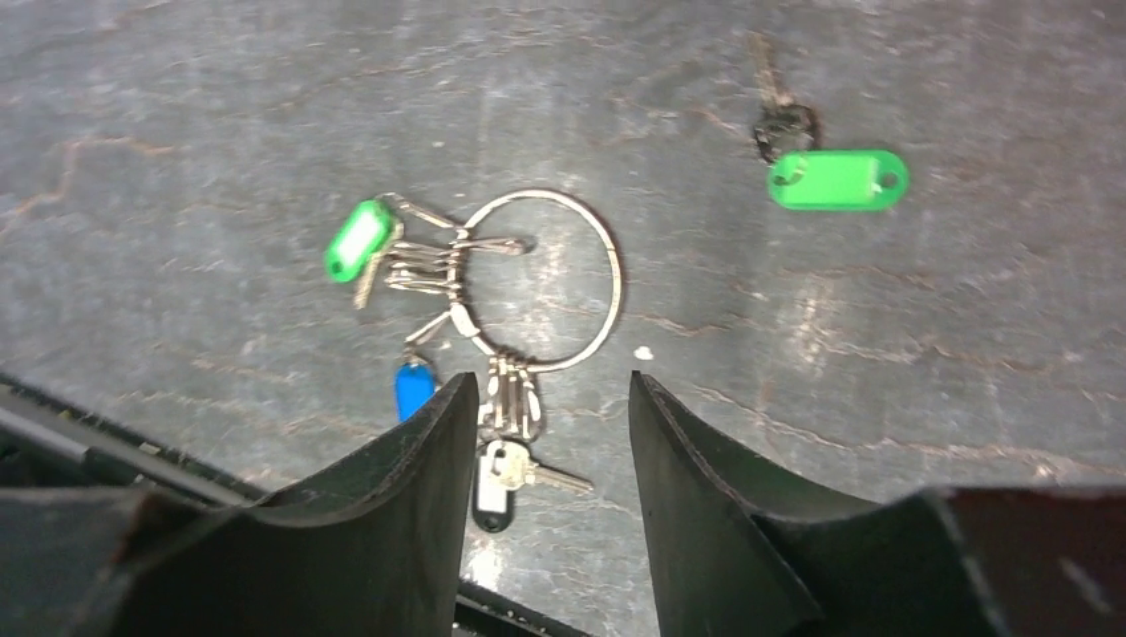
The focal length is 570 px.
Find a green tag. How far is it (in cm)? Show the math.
Pixel: (822, 179)
Edges: (768, 180), (908, 180)
Span in pixels = 908 − 768 = 140 px
Real span ≈ 5.0 cm
Depth = focal length × real span ÷ span in pixels = 570 × 5.0 ÷ 140 = 20.4 cm
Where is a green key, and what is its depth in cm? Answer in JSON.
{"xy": [365, 232], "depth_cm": 28.3}
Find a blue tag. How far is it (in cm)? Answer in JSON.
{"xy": [416, 384], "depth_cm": 29.0}
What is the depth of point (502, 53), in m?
0.252
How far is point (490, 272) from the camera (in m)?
0.272
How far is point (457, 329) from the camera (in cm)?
28.1
